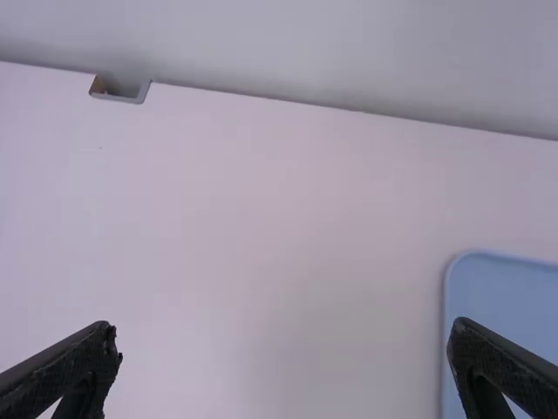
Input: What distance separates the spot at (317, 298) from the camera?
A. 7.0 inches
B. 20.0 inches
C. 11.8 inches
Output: C
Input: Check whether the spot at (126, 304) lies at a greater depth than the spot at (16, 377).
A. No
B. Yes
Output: B
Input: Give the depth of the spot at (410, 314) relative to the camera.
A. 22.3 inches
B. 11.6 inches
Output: B
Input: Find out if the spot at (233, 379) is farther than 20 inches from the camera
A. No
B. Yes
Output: A
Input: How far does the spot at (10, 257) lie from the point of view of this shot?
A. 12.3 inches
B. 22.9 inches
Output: A
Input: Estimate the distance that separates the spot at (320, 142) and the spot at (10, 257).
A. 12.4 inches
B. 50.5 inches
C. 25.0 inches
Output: A
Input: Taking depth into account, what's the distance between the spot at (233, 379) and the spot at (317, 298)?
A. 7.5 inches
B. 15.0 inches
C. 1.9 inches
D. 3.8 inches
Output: D
